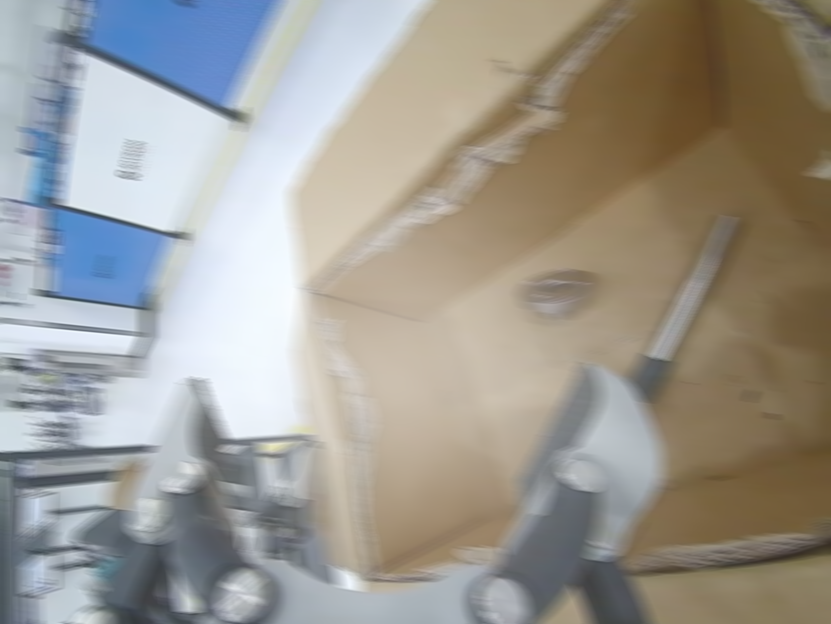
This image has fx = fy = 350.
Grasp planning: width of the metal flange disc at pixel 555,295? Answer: 6 cm
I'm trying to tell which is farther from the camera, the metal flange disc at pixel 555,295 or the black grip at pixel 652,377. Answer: the metal flange disc
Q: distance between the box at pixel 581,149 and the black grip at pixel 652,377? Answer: 17 cm
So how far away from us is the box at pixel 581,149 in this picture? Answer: 23 cm
